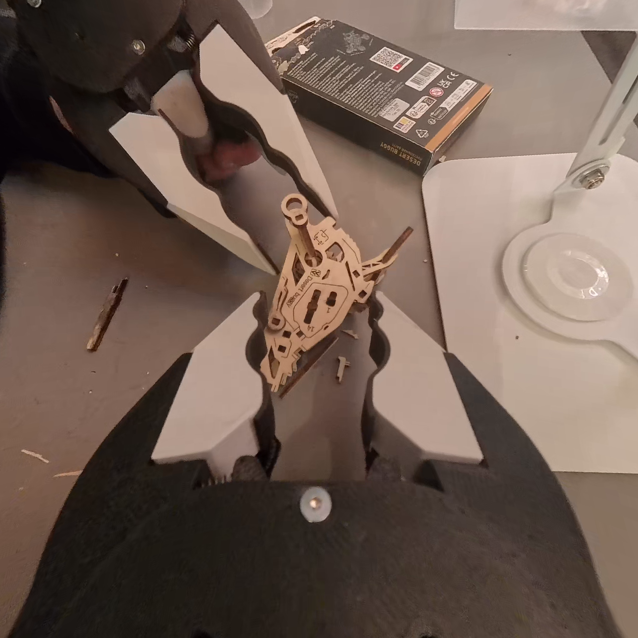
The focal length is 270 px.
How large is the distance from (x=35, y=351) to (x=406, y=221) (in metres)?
0.291

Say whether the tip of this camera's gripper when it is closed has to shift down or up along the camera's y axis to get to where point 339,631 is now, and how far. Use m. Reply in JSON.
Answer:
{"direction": "down", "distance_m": 0.058}

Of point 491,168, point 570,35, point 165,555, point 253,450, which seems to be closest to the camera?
point 165,555

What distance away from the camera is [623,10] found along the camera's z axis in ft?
0.834

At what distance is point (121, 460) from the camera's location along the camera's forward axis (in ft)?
0.195

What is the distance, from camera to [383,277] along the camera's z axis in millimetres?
190

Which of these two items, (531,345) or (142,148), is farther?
(531,345)

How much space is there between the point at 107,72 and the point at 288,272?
12.1 centimetres

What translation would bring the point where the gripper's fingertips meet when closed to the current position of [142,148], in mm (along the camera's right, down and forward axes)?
(-86, -68, -22)

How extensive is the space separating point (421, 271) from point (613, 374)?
125 millimetres

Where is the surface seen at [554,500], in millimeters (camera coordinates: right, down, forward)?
(47, 36, 54)

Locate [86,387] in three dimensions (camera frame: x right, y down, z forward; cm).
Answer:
(-15.7, 4.7, 18.1)

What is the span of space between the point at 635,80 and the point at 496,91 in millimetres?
148

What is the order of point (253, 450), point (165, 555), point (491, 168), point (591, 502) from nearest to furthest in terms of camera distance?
point (165, 555)
point (253, 450)
point (591, 502)
point (491, 168)

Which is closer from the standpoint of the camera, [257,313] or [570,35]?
[257,313]

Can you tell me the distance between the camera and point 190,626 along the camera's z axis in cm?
3.7

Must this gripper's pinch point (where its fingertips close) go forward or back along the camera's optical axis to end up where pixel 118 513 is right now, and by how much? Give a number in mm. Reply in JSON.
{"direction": "back", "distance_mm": 101}

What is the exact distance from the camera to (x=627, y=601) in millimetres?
126

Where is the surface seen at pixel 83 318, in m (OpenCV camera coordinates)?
(-0.175, 0.000, 0.200)

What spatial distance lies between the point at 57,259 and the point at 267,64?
0.733ft

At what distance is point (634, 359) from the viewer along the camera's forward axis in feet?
0.520

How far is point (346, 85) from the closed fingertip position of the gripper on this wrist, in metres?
0.201

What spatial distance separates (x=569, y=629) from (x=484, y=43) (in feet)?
1.409

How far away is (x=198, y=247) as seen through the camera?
215 millimetres

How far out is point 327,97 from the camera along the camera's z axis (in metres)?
0.226

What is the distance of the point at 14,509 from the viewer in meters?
0.158

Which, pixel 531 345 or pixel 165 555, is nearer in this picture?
pixel 165 555
